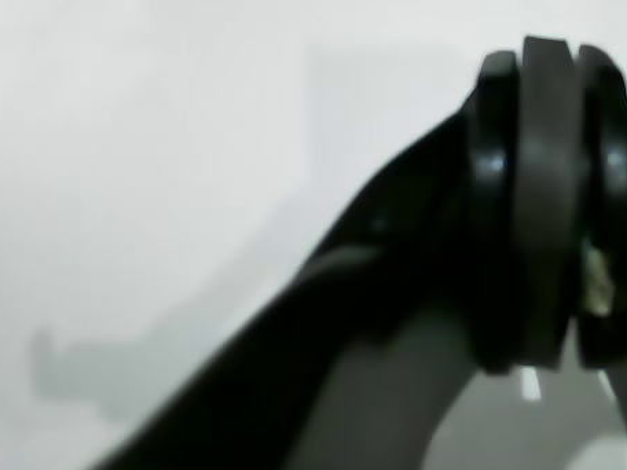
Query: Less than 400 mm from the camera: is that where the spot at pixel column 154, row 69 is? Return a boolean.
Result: True
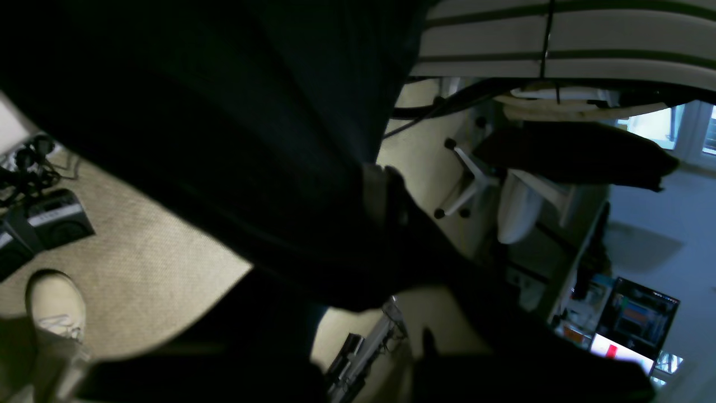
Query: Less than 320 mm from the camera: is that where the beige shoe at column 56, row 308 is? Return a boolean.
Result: False
